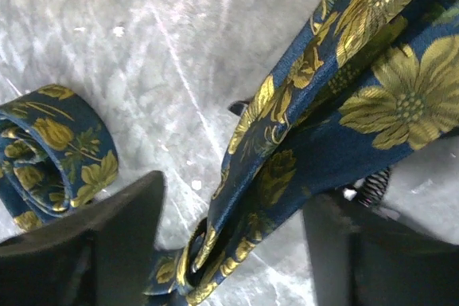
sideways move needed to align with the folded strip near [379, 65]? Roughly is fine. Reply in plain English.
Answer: Something like 2 inches to the right.
